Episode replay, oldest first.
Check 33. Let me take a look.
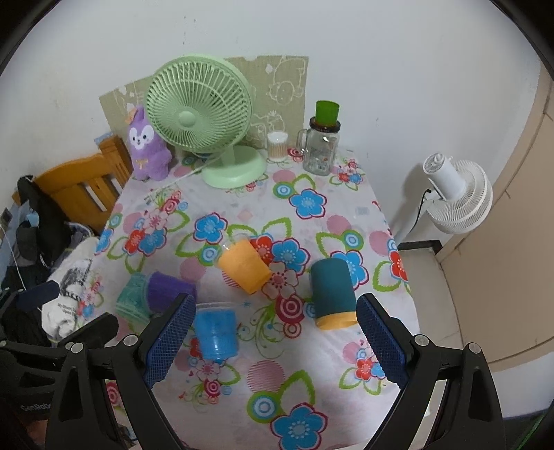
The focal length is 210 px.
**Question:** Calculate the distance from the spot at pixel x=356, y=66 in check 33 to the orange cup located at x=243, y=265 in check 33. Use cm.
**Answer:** 55.4

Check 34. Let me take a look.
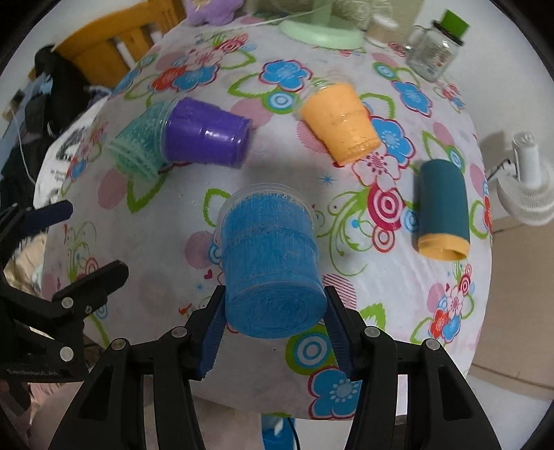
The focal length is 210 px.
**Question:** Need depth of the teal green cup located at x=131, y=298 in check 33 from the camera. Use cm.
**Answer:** 28.0

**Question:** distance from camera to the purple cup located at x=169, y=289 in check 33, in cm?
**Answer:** 29.6

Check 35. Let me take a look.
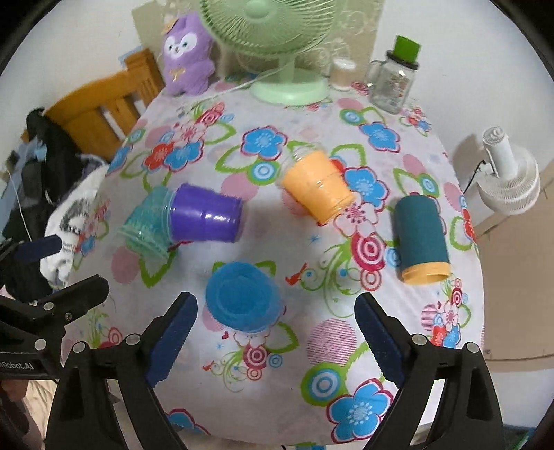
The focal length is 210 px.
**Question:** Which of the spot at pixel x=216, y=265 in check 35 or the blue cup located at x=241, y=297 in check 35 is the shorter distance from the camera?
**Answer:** blue cup located at x=241, y=297 in check 35

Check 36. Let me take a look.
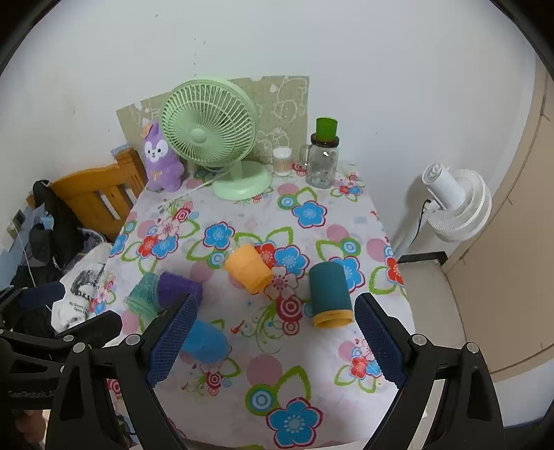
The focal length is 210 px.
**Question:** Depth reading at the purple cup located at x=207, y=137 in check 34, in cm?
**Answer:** 16.4

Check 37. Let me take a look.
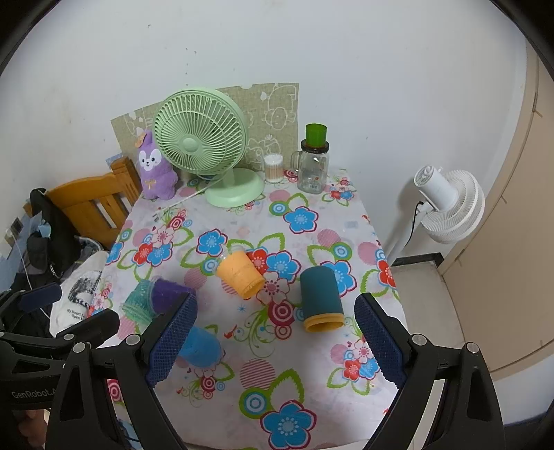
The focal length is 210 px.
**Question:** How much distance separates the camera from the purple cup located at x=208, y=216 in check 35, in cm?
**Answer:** 21.1

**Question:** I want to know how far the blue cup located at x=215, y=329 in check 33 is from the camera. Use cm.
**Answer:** 27.0

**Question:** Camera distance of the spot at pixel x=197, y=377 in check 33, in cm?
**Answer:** 26.8

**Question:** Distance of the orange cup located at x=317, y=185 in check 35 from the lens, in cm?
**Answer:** 22.4

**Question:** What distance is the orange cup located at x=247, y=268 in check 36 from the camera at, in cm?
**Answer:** 35.7

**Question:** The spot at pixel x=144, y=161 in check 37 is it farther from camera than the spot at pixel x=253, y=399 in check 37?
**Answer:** Yes.

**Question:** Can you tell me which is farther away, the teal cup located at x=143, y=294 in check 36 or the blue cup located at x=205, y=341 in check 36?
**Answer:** teal cup

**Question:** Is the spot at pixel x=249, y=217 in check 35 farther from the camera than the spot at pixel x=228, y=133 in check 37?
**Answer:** No.

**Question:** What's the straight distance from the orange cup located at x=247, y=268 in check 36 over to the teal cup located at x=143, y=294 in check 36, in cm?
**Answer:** 19.9

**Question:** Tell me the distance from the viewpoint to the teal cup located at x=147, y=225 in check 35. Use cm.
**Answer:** 20.3

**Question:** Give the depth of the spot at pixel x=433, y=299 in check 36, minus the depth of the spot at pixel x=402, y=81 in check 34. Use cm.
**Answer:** 78.2

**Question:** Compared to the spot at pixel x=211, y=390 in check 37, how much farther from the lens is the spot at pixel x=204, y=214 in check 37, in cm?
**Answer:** 27.4

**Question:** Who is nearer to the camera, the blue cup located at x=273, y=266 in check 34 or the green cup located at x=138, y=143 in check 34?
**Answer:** blue cup

